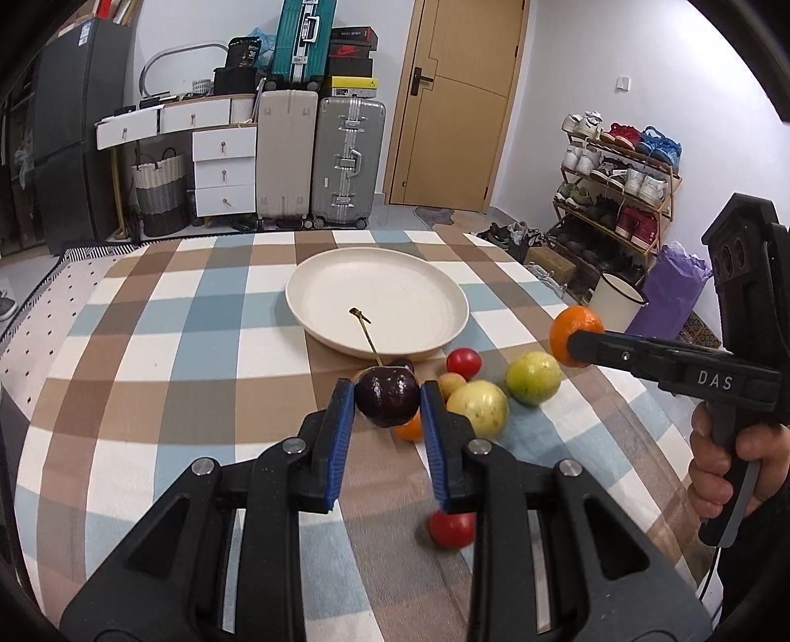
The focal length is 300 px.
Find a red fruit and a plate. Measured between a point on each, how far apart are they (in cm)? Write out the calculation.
Red fruit: pixel (464, 362), depth ≈ 29.0 cm
Plate: pixel (415, 308), depth ≈ 38.4 cm
Gap across the image ≈ 6.7 cm
Depth gap = 38.4 - 29.0 = 9.4 cm
Distance = √(gap across the image² + depth gap²) = √(6.7² + 9.4²) = 11.5 cm
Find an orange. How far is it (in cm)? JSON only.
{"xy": [577, 317], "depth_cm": 14.0}
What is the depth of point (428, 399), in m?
0.105
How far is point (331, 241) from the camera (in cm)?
52.1
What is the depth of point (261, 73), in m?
1.215
